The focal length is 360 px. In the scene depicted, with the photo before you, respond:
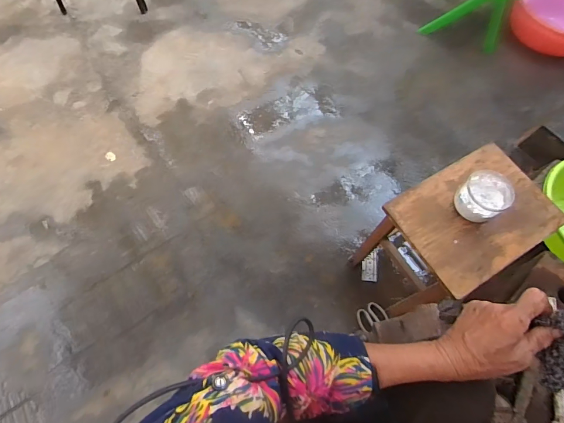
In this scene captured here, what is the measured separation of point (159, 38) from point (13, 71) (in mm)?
612

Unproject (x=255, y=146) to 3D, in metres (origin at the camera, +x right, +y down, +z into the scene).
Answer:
(-0.110, -0.263, 1.448)

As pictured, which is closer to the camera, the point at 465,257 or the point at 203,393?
the point at 203,393

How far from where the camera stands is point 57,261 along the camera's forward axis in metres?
1.168

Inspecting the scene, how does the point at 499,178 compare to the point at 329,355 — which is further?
the point at 499,178

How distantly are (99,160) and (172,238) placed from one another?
44.2 centimetres

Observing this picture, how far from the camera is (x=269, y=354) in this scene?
35.7 cm

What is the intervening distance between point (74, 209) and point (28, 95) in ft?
1.930

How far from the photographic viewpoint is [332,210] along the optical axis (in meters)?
1.303

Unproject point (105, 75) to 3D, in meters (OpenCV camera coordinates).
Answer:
(-0.750, -0.579, 1.515)

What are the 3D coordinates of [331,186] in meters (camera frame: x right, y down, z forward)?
(0.189, -0.096, 1.346)

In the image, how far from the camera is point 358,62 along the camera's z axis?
5.542 feet

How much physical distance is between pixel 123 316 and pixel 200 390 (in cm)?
93.0

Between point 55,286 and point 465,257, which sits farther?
point 55,286

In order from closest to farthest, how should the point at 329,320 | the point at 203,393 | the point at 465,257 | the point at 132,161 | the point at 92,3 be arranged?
the point at 203,393 → the point at 465,257 → the point at 329,320 → the point at 132,161 → the point at 92,3

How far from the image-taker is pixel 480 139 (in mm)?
1433

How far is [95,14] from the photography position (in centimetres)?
165.3

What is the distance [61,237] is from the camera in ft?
3.939

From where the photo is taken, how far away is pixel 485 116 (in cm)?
143.9

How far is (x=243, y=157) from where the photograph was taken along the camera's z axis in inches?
58.03

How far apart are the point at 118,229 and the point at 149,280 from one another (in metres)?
0.216

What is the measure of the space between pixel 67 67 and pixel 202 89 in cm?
58.8

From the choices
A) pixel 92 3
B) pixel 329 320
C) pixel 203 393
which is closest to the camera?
pixel 203 393
